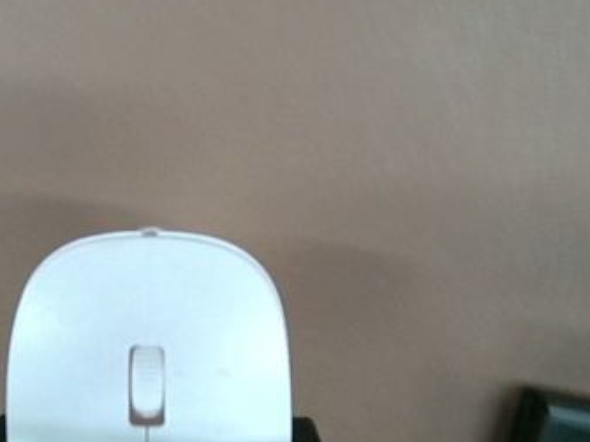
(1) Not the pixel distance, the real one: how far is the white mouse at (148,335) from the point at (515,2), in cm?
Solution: roughly 12.7 cm
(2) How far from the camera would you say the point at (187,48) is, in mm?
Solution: Around 179 mm.
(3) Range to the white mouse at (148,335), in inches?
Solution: Estimated at 5.1 in.
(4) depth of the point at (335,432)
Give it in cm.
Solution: The point at (335,432) sits about 20.2 cm away.
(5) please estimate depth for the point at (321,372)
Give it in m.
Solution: It's about 0.198 m away.
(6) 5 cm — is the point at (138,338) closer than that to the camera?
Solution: no
